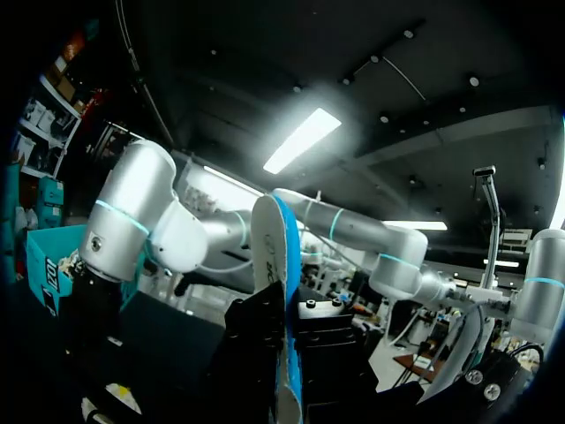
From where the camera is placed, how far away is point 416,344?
2.608 m

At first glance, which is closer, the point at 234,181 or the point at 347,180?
the point at 347,180

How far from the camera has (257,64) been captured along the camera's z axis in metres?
1.714

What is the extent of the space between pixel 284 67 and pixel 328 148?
1.486 meters

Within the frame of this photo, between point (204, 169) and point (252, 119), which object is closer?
point (252, 119)

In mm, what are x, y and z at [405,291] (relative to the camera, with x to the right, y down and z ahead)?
(312, 199, 395)

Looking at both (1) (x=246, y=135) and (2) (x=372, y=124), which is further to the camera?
(1) (x=246, y=135)

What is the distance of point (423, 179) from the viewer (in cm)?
237.6

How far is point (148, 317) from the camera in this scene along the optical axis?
42.3cm

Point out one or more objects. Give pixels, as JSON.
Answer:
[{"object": "insole", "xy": [287, 283]}]

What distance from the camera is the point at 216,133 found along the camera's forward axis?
11.213 feet

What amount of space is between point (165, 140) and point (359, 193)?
469.8 cm

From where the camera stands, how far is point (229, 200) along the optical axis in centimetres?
438.5

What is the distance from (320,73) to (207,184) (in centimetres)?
356.9

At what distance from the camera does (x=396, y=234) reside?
0.419 metres

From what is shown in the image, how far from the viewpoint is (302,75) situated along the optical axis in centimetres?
171.4

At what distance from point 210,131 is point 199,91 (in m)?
1.091

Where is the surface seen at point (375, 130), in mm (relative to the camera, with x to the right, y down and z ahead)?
(1147, -1135, 2062)
